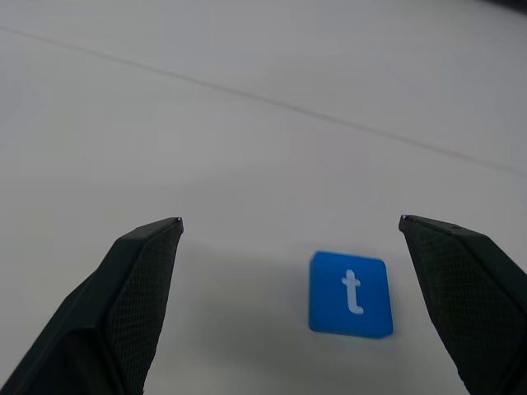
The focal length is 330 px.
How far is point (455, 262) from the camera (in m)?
0.074
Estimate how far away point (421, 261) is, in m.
0.091
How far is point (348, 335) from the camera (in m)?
0.118
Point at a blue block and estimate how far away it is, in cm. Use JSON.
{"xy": [348, 284], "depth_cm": 12.4}
